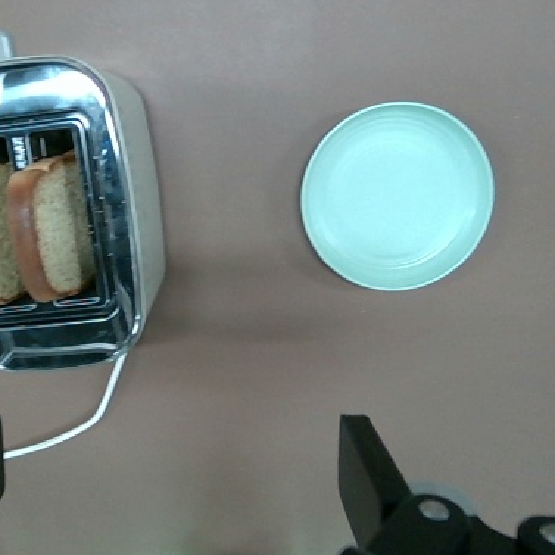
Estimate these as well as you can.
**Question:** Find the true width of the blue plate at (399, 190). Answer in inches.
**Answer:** 7.9 in.

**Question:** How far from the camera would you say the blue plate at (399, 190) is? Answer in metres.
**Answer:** 0.608 m.

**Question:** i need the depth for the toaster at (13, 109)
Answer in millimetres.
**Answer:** 431 mm.

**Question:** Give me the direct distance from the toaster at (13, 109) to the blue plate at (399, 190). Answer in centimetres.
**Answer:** 39.7 cm.

